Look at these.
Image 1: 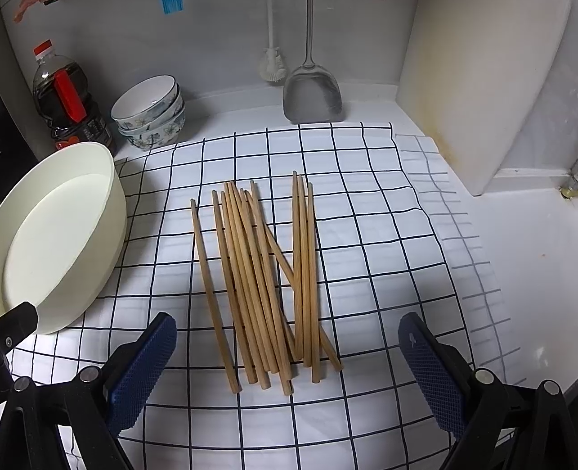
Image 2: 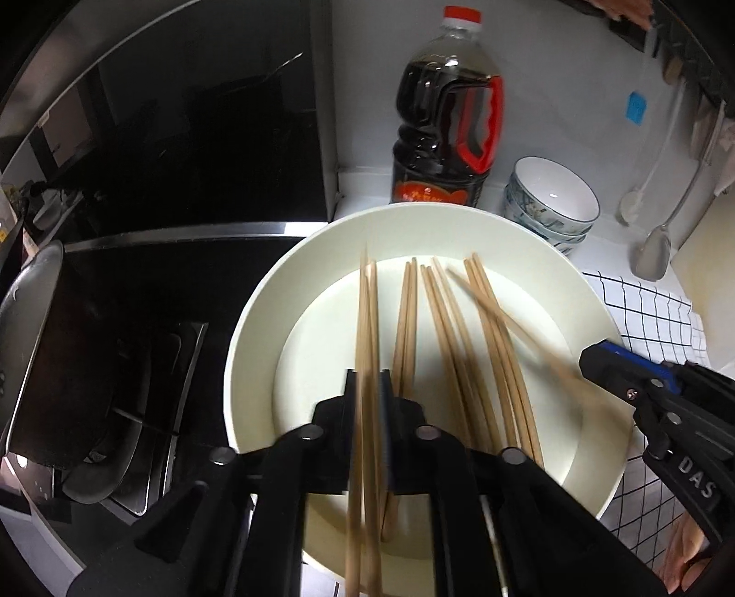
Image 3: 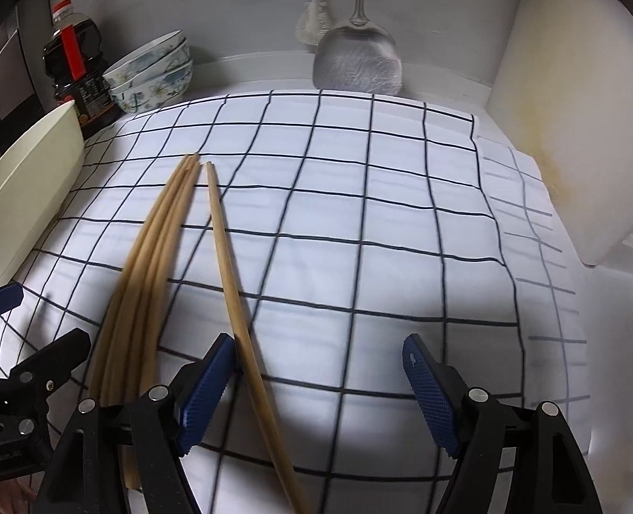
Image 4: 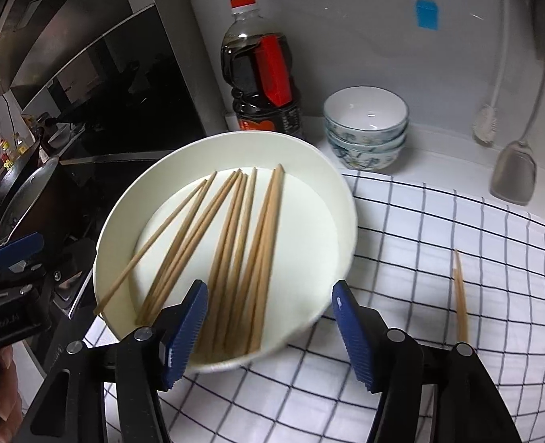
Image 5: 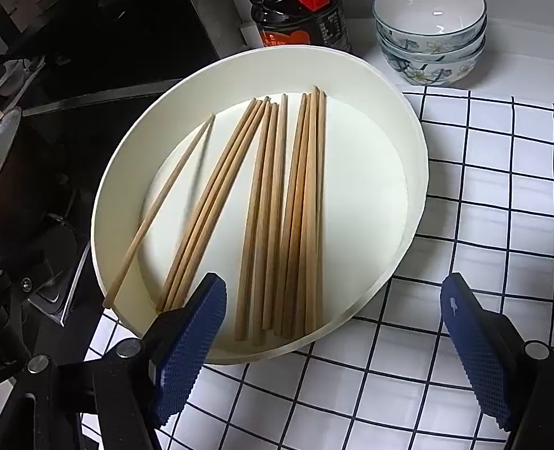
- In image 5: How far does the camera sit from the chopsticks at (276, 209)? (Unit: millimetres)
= 285
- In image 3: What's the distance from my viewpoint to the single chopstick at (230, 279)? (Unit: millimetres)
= 133
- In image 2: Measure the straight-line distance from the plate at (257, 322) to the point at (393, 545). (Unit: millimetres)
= 174
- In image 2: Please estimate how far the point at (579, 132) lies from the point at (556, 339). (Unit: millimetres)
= 274
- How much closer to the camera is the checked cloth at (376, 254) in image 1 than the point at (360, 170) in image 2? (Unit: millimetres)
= 45
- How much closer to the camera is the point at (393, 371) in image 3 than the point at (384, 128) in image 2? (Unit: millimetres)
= 176
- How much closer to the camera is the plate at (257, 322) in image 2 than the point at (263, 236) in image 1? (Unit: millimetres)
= 122
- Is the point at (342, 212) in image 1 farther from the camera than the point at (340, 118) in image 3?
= Yes.
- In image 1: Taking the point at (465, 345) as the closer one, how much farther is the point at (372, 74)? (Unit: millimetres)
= 219
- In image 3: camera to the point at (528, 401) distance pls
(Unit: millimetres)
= 90
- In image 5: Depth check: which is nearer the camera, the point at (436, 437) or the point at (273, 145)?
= point at (436, 437)
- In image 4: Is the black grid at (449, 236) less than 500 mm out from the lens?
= Yes.
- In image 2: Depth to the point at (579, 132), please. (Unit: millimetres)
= 230
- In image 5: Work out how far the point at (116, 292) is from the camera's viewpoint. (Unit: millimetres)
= 236
